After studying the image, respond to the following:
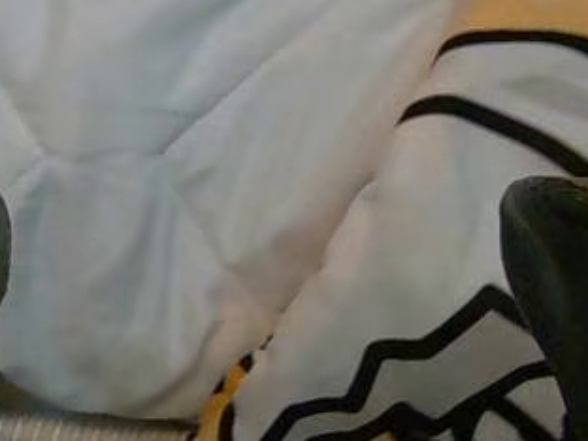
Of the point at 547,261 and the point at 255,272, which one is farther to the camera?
the point at 255,272

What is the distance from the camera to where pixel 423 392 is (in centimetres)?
22.3

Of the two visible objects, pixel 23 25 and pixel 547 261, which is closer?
pixel 547 261

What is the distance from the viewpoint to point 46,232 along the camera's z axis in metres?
0.216

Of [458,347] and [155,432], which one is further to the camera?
[155,432]

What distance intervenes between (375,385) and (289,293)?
0.035 m

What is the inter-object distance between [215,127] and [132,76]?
0.029 meters

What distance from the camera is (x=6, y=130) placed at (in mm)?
213

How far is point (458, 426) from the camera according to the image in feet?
0.752

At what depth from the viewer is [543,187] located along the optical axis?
0.103 meters

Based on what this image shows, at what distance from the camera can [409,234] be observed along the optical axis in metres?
0.211

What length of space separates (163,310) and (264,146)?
0.057 m

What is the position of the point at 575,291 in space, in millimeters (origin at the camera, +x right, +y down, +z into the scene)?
(31, 8, 93)

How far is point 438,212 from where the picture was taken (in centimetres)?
21.0

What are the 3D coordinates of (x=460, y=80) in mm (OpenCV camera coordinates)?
(45, -39, 217)

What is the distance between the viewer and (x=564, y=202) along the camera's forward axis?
96 mm

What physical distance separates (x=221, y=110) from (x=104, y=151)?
0.121 feet

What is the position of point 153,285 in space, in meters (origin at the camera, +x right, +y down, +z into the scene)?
(-0.042, 0.019, 0.228)

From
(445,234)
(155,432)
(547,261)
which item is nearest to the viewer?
(547,261)

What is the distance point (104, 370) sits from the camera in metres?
0.238

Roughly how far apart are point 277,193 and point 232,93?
0.033 m

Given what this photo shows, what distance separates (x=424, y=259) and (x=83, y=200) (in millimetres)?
96

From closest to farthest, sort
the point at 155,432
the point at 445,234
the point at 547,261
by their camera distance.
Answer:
the point at 547,261
the point at 445,234
the point at 155,432
